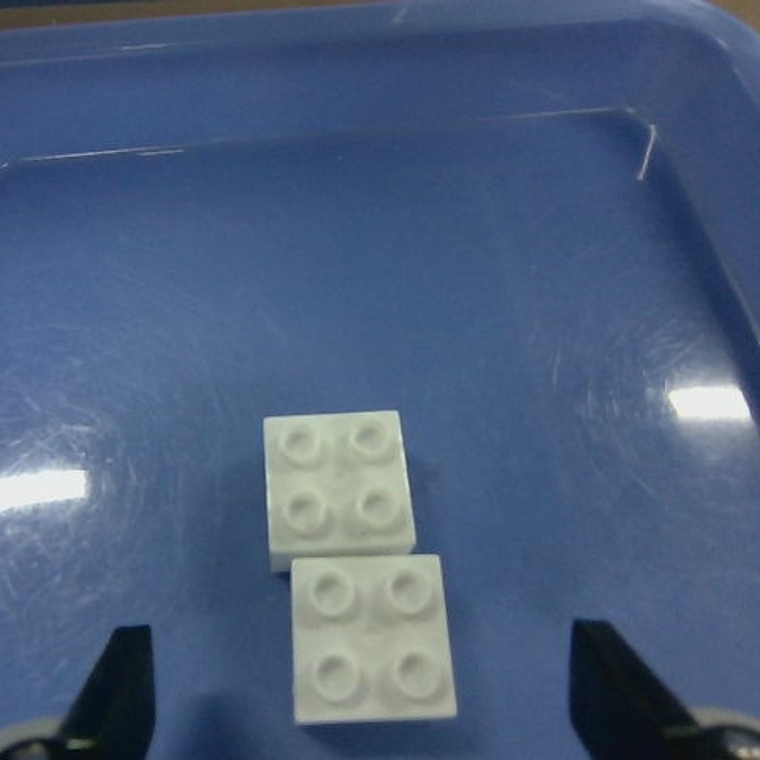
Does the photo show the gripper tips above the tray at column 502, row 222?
No

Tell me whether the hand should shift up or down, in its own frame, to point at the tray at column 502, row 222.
up

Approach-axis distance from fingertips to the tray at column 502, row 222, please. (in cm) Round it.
7

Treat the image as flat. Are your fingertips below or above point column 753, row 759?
Above

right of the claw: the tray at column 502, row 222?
Yes

